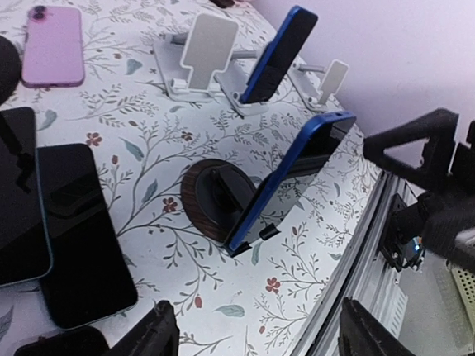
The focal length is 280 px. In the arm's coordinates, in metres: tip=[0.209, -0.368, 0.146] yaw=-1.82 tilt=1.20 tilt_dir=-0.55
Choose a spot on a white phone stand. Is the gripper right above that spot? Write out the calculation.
White phone stand: at (189, 59)
Where the gripper would land: (148, 329)
Offset right in the picture ≈ -0.032 m (as if seen from straight overhead; perspective puts the point's pixel right of the landing spot)
Offset up in the picture ≈ 0.261 m
Picture right, in the arm's axes = (cos(yaw), sin(yaw)) = (cos(-1.82), sin(-1.82)) = (-0.247, -0.969)
Picture up, in the arm's axes = (-sin(yaw), cos(yaw)) = (0.969, -0.247)
Move = offset right * picture right + offset up * picture up = -0.032 * (-0.247, -0.969) + 0.261 * (0.969, -0.247) = (0.261, -0.033) m
Goal = tip + move = (0.209, -0.368) + (0.261, -0.033) = (0.470, -0.401) m
Distance to move = sqrt(0.261^2 + (-0.033)^2) = 0.263 m
Lined up (within 0.02 m)? 0.263 >= 0.02, so no
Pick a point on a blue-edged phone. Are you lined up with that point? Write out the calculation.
Blue-edged phone: at (281, 52)
Where the gripper would land: (148, 329)
Offset right in the picture ≈ 0.063 m
Offset up in the picture ≈ 0.307 m
Picture right, in the arm's axes = (cos(yaw), sin(yaw)) = (cos(-1.82), sin(-1.82)) = (-0.247, -0.969)
Picture up, in the arm's axes = (-sin(yaw), cos(yaw)) = (0.969, -0.247)
Move = offset right * picture right + offset up * picture up = 0.063 * (-0.247, -0.969) + 0.307 * (0.969, -0.247) = (0.282, -0.137) m
Goal = tip + move = (0.209, -0.368) + (0.282, -0.137) = (0.491, -0.505) m
Distance to move = sqrt(0.282^2 + (-0.137)^2) = 0.314 m
Lined up (within 0.02 m)? 0.314 >= 0.02, so no
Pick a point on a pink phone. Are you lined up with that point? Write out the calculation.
Pink phone: at (54, 54)
Where the gripper would land: (148, 329)
Offset right in the picture ≈ -0.176 m
Offset up in the picture ≈ 0.225 m
Picture right, in the arm's axes = (cos(yaw), sin(yaw)) = (cos(-1.82), sin(-1.82)) = (-0.247, -0.969)
Picture up, in the arm's axes = (-sin(yaw), cos(yaw)) = (0.969, -0.247)
Move = offset right * picture right + offset up * picture up = -0.176 * (-0.247, -0.969) + 0.225 * (0.969, -0.247) = (0.261, 0.115) m
Goal = tip + move = (0.209, -0.368) + (0.261, 0.115) = (0.470, -0.253) m
Distance to move = sqrt(0.261^2 + 0.115^2) = 0.285 m
Lined up (within 0.02 m)? 0.285 >= 0.02, so no
